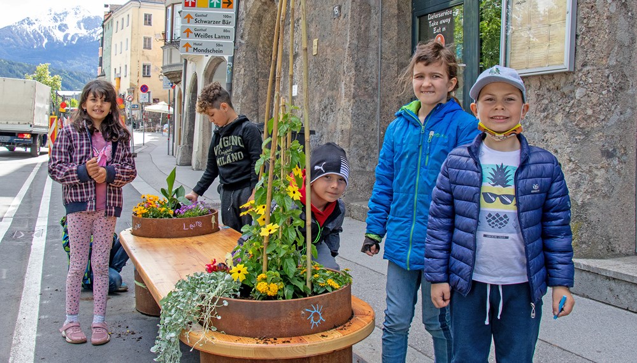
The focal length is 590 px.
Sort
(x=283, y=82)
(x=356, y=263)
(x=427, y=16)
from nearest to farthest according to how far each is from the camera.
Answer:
(x=356, y=263), (x=427, y=16), (x=283, y=82)

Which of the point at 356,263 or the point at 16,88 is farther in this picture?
the point at 16,88

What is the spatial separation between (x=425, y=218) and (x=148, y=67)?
7148 cm

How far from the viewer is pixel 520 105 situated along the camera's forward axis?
2.47 m

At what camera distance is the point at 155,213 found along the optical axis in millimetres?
4715

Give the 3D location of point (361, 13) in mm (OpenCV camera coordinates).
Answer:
(654, -2552, 8930)

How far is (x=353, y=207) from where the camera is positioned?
8.76 meters

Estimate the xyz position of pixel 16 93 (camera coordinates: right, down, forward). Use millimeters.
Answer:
(-13504, -3922, 26297)

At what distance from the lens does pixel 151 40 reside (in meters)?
69.6

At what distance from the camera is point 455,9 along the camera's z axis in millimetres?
7730

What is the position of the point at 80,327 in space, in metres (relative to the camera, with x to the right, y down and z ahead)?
(-1.81, 1.11, 4.47)

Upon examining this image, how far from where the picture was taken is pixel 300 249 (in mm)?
3191

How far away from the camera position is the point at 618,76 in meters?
4.82

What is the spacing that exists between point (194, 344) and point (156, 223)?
91.0 inches

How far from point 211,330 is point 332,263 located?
1.01 meters

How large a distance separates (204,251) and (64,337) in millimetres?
1270

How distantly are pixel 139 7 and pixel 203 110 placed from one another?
70352 millimetres

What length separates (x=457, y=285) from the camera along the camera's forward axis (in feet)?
8.05

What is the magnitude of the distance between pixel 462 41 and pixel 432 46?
194 inches

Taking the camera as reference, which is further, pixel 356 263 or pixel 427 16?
pixel 427 16

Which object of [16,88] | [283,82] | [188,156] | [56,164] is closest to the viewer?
[56,164]

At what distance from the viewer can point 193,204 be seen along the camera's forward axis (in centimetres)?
494

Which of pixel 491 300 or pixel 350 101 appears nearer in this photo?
pixel 491 300
